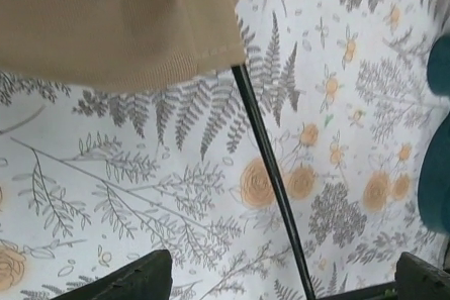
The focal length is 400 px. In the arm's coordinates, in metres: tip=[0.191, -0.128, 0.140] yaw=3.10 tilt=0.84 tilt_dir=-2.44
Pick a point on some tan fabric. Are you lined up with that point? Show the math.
Tan fabric: at (107, 25)
Where the gripper would land if lowered straight down: (148, 181)
Gap right in the picture ≈ -0.038 m
Gap up in the picture ≈ 0.081 m
Picture right, in the arm's axes = (cos(yaw), sin(yaw)) = (cos(3.10), sin(3.10)) = (-0.999, 0.042)
Picture up, in the arm's axes = (-sin(yaw), cos(yaw)) = (-0.042, -0.999)
Move = gap right * picture right + gap up * picture up = -0.038 * (-0.999, 0.042) + 0.081 * (-0.042, -0.999) = (0.035, -0.083) m
Goal = tip + move = (0.191, -0.128) + (0.035, -0.083) = (0.226, -0.211) m
Length of the move = sqrt(0.035^2 + (-0.083)^2) = 0.090 m
Lined up (within 0.02 m)? 0.090 >= 0.02, so no
